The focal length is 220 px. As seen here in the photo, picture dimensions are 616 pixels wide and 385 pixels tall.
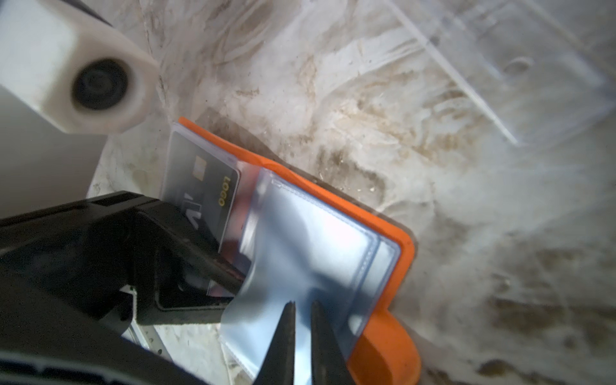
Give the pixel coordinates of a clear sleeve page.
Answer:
(316,253)

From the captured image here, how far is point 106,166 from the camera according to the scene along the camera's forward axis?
23.2 centimetres

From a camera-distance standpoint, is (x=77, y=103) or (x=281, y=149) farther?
(x=281, y=149)

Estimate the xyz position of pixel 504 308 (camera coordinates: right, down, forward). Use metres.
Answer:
(0.063, 0.035, 0.068)

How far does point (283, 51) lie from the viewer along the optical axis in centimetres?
10.9

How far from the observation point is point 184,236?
0.11 m

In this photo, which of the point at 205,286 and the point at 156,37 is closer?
the point at 205,286

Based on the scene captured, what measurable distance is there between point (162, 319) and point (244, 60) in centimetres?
14.5

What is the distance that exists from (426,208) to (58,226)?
142 millimetres

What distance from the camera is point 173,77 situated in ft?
0.53

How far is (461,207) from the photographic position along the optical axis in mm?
73

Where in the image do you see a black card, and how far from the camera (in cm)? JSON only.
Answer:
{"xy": [206, 189], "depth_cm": 11.7}

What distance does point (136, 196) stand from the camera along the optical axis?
0.13m

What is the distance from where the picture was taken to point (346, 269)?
0.09 m

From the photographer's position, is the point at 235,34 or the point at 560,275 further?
the point at 235,34

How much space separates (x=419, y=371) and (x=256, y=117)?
0.422 feet

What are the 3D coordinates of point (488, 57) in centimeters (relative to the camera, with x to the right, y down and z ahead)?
(5.9, -3.9, 6.8)

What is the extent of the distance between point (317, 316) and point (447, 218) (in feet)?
0.19

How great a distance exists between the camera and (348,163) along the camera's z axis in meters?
0.09
